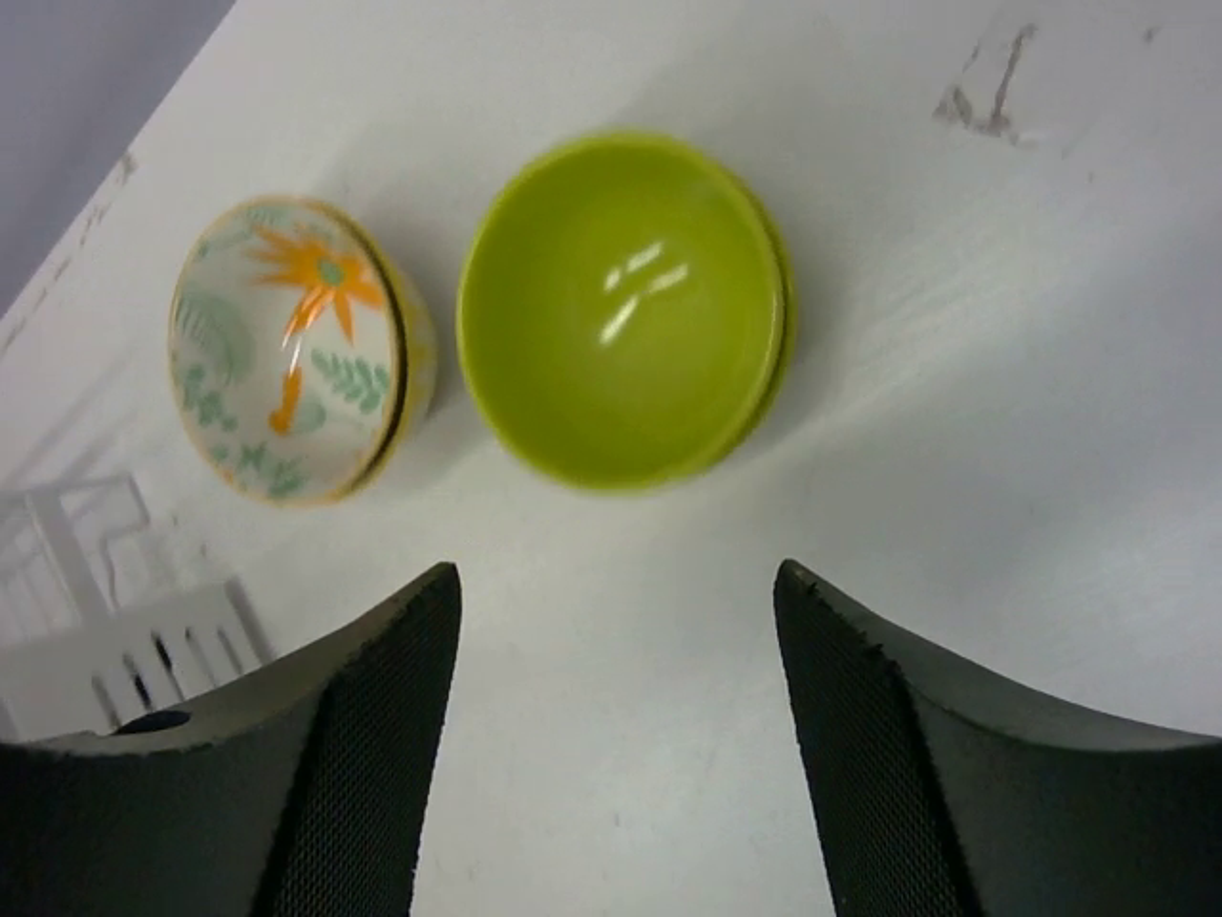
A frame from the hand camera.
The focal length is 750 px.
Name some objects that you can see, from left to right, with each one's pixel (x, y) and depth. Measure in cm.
white floral bowl: [300, 358], 34.3 cm
green bowl: [621, 298], 27.4 cm

